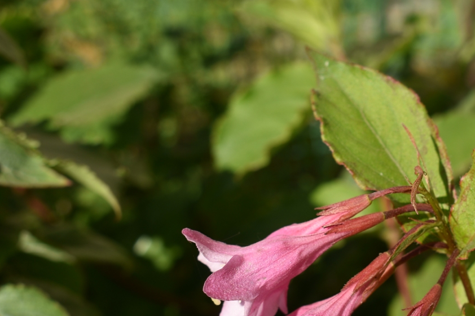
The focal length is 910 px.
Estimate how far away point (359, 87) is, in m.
0.17
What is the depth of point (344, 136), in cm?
16.8
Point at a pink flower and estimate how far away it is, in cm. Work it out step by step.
Position in the image: (272, 263)
Opposite edges: (214, 297), (369, 202)
Size in pixels = sqrt((369 - 214)**2 + (297 - 202)**2) = 182 px
True size ~ 3.0 cm
Depth = focal length * true size / size in pixels = 910 * 3.0 / 182 = 15.0 cm
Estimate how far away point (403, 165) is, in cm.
17.0
